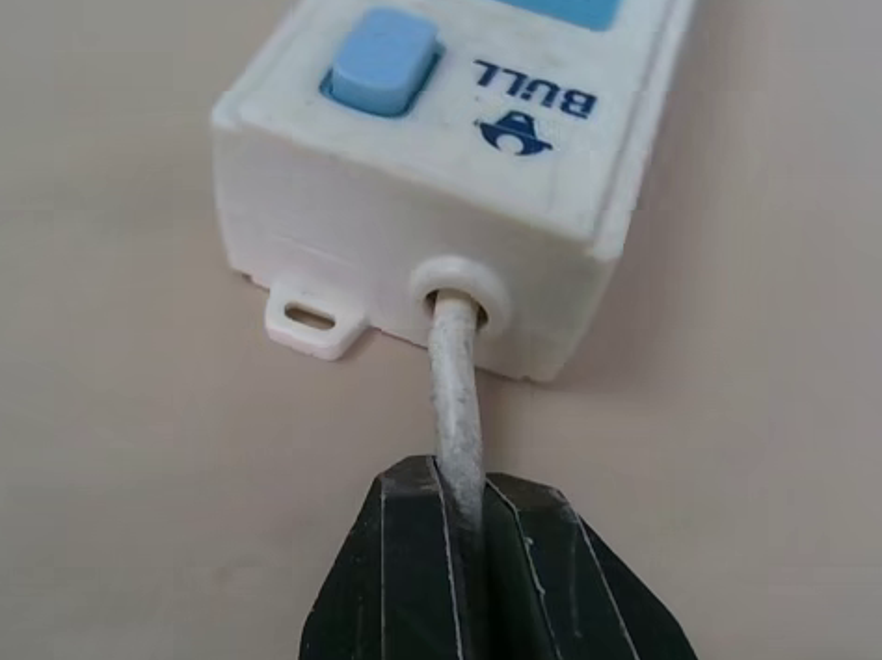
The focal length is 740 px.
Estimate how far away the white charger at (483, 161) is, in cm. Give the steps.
Actual size ≈ 6.6 cm
Opposite edges: (214, 134), (640, 178)
Size in the image = √((640 − 214)² + (178 − 134)²) = 428 px
Depth = focal length × actual size ÷ size in the image = 740 × 6.6 ÷ 428 = 11.4 cm
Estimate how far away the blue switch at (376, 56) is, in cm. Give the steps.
Actual size ≈ 1.4 cm
Opposite edges: (345, 41), (425, 81)
Size in the image = √((425 − 345)² + (81 − 41)²) = 89 px
Depth = focal length × actual size ÷ size in the image = 740 × 1.4 ÷ 89 = 11.6 cm
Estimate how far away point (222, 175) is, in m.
0.117
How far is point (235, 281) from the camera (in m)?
0.134
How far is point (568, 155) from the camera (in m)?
0.112
